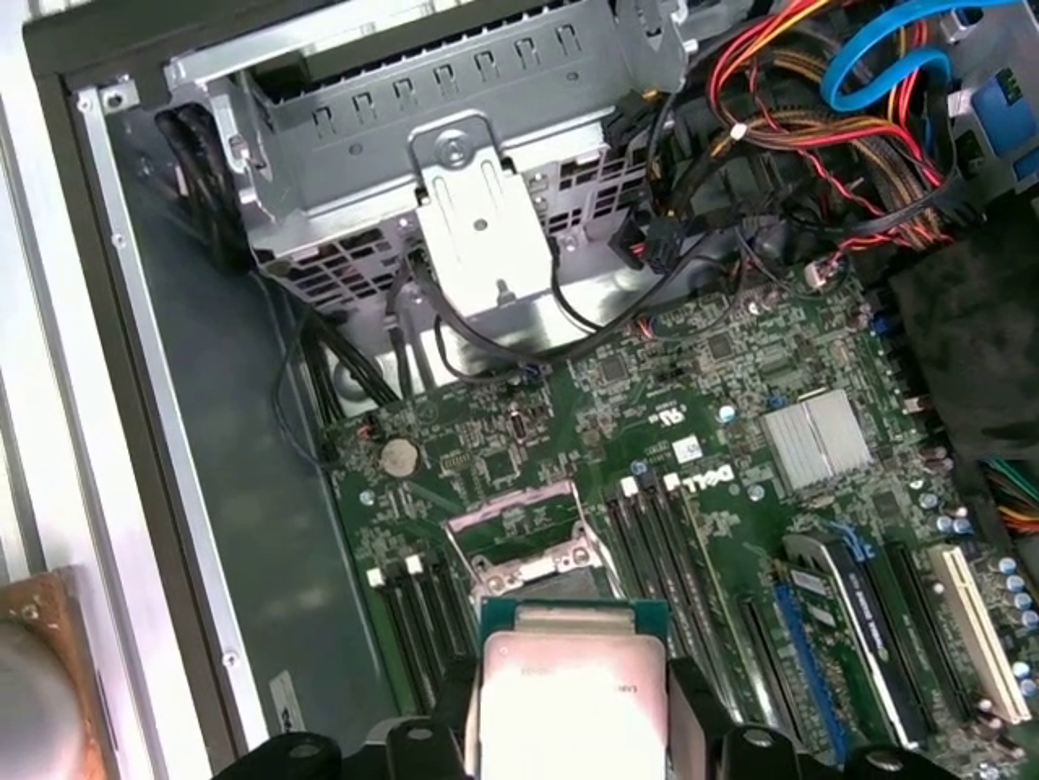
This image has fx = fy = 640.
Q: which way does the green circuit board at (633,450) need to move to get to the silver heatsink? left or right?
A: right
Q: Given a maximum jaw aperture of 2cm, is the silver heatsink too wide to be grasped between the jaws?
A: Yes
